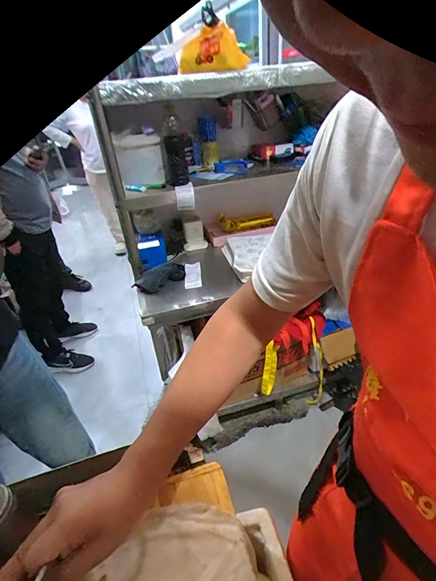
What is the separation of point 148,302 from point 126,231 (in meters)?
0.269

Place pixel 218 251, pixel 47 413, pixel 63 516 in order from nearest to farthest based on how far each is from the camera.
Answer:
pixel 63 516
pixel 47 413
pixel 218 251

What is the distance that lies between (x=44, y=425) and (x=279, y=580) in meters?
0.627

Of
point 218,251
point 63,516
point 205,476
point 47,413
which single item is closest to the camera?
point 63,516

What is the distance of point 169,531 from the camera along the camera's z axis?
49.9 centimetres

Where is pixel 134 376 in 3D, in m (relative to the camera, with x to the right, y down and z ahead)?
(-0.477, 0.492, 1.896)

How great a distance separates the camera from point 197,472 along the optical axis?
574 millimetres

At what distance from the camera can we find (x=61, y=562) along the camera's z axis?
0.312 meters

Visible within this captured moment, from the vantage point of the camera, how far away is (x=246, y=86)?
909 millimetres

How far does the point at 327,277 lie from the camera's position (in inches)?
13.52

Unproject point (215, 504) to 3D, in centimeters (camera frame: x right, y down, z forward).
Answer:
(-0.4, 33.8, 52.4)

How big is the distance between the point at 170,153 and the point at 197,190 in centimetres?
15.6

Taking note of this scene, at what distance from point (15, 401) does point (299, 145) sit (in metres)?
1.175

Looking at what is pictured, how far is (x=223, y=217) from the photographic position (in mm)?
1422

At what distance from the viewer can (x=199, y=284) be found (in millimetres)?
1108

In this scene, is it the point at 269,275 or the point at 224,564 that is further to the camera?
the point at 224,564

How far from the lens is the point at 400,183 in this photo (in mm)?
229

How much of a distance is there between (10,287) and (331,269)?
65.34 inches

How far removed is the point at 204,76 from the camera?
2.887 feet

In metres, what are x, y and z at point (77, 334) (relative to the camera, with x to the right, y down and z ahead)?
(-0.855, 0.269, 2.020)

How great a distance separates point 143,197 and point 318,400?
1219 millimetres

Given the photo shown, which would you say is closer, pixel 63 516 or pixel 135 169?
pixel 63 516
